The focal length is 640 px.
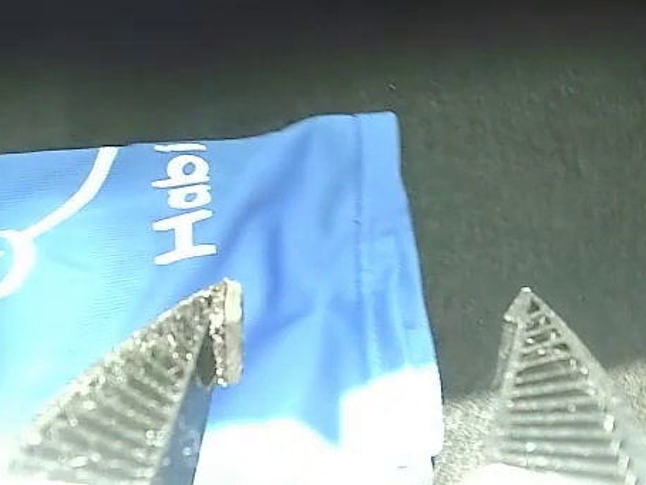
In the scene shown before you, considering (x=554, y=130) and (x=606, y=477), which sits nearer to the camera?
(x=606, y=477)

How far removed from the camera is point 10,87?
26.4 centimetres

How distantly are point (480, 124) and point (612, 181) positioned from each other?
2.82 inches

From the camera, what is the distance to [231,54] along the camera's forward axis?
11.55 inches

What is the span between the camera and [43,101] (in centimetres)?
26.6

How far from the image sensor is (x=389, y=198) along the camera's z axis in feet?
0.946

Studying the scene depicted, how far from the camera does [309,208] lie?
274 mm

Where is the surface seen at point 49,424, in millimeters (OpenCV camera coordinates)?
(-38, 26, 90)

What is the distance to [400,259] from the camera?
0.283m

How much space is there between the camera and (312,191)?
27.6cm

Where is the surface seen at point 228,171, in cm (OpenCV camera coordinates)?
(-3.9, -2.9, 26.3)

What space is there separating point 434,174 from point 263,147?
8.5 cm

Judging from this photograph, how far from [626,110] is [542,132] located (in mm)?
52

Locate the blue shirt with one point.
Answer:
[244, 232]

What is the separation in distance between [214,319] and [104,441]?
1.48 inches

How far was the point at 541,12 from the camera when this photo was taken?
1.132ft

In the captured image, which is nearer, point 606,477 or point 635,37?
point 606,477

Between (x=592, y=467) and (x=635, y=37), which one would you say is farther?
(x=635, y=37)
